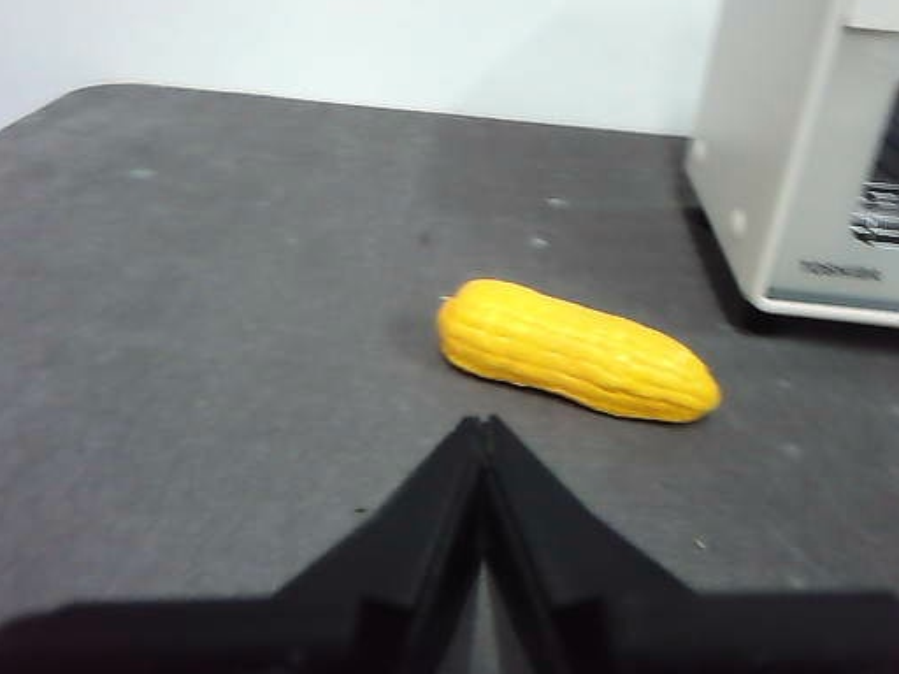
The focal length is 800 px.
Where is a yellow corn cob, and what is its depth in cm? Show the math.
Pixel: (504, 332)
Edges: (440, 313), (718, 395)
Apparent size = sqrt((718 - 440)**2 + (395 - 313)**2) = 290 px
Real size ~ 13.5 cm
Depth = focal length * real size / apparent size = 800 * 13.5 / 290 = 37.2 cm
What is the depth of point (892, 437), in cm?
37.9
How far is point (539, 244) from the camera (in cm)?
53.4
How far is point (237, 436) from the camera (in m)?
0.342
